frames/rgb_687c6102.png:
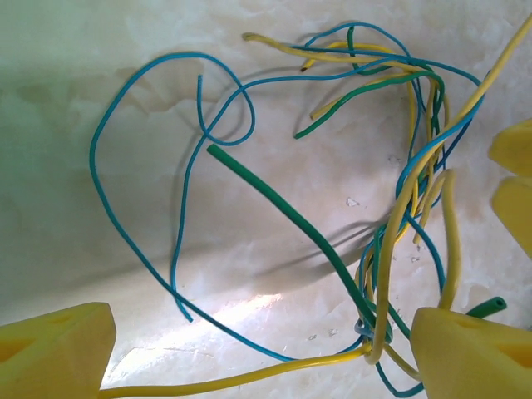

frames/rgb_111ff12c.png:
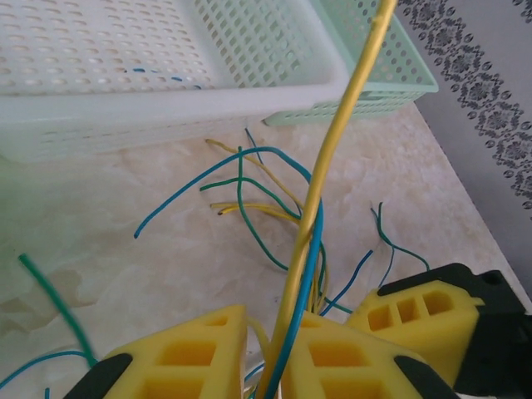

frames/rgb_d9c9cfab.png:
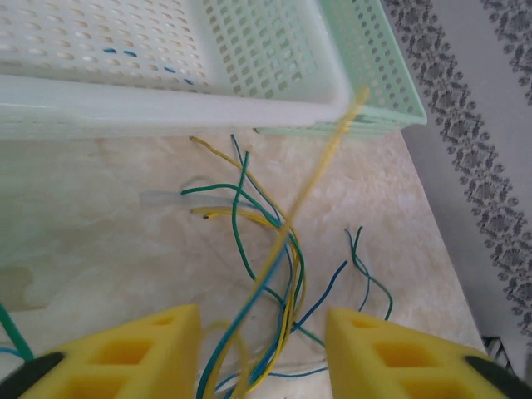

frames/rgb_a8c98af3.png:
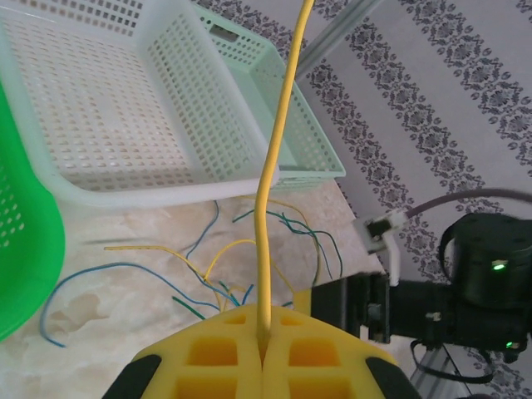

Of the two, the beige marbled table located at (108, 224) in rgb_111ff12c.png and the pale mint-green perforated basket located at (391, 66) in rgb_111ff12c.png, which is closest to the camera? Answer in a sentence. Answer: In the depth comparison of the beige marbled table located at (108, 224) in rgb_111ff12c.png and the pale mint-green perforated basket located at (391, 66) in rgb_111ff12c.png, the closer one is the beige marbled table.
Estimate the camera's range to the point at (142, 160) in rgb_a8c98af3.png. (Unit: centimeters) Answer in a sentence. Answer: The depth of the point at (142, 160) in rgb_a8c98af3.png is 39.6cm.
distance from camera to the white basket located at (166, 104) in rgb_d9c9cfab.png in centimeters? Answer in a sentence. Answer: The image puts the white basket located at (166, 104) in rgb_d9c9cfab.png at a depth of 13.4cm.
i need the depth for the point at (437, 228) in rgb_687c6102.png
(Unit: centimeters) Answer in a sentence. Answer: The z-distance from the camera to the point at (437, 228) in rgb_687c6102.png is 25.8cm.
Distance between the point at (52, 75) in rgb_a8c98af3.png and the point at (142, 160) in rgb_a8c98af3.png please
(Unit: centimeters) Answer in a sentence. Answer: The point at (52, 75) in rgb_a8c98af3.png and the point at (142, 160) in rgb_a8c98af3.png are 13.6cm apart.
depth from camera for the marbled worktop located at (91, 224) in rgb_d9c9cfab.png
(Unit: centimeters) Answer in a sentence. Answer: The depth at the marbled worktop located at (91, 224) in rgb_d9c9cfab.png is 20.2cm.
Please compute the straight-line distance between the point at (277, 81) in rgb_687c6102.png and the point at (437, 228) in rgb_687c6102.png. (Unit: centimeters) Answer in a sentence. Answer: Going straight from the point at (277, 81) in rgb_687c6102.png to the point at (437, 228) in rgb_687c6102.png covers 17.7cm.
